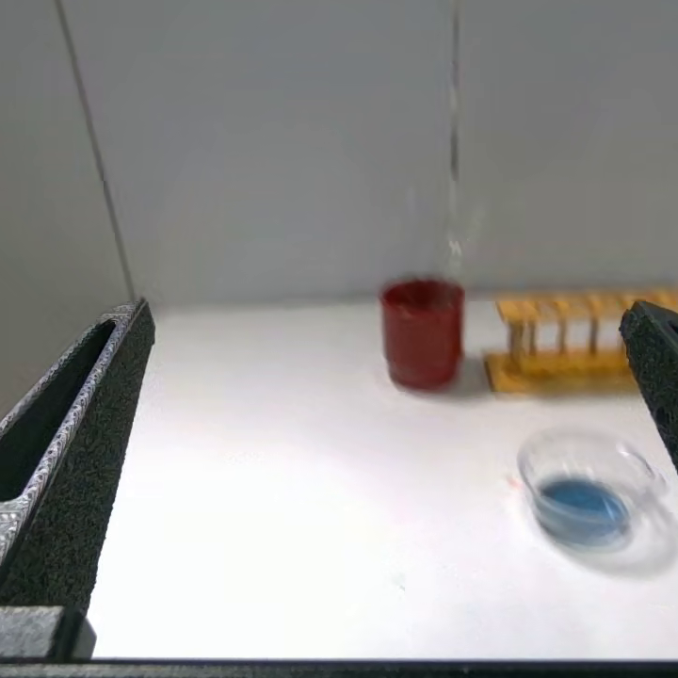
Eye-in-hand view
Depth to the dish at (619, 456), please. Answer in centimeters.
46.7 cm
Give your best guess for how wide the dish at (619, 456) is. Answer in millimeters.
97 mm
